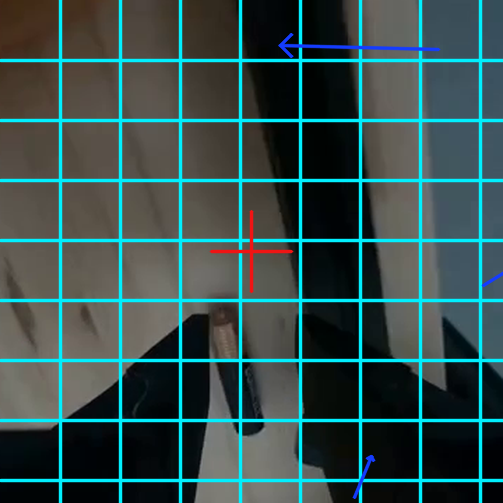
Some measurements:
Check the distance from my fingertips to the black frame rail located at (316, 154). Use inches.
1.7 inches
